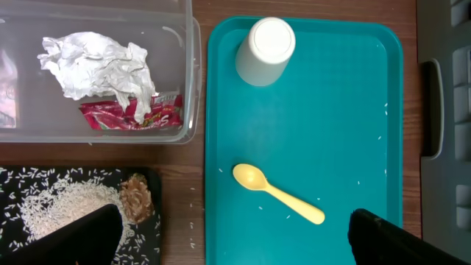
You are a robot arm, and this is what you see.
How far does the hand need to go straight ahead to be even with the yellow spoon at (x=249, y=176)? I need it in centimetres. 21.6 centimetres.
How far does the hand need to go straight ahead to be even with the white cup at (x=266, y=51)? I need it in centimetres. 22.2 centimetres.
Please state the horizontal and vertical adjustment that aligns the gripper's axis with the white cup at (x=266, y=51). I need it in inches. Right: 1.4 inches, up: 1.4 inches.
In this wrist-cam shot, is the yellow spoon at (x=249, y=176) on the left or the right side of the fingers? Right.
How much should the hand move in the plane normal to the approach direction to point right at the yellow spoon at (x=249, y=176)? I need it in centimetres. Right: 1.9 centimetres, down: 13.8 centimetres.
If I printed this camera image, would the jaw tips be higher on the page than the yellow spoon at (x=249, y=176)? No.
